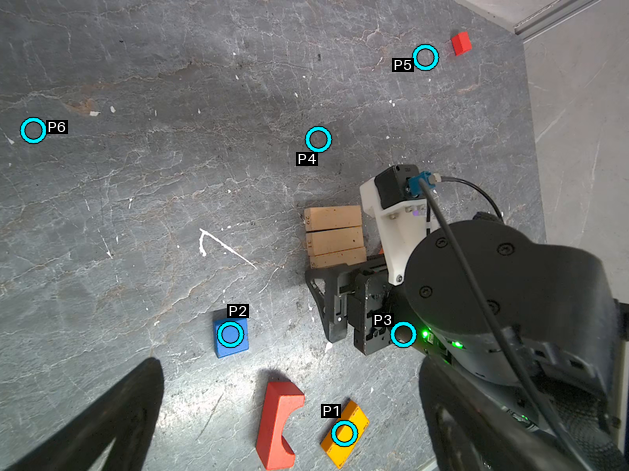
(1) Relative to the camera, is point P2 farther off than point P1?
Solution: No.
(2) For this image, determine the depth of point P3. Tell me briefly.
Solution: Estimated at 22.3 centimeters.
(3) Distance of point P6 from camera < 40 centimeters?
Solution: Yes.
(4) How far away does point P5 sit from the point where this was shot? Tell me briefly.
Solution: 44.6 centimeters or so.
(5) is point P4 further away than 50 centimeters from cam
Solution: No.
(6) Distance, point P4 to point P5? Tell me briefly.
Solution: Best guess: 27.4 centimeters.
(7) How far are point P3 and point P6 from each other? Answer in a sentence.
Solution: They're about 32.9 centimeters apart.
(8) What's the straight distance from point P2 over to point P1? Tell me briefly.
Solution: About 18.2 centimeters.
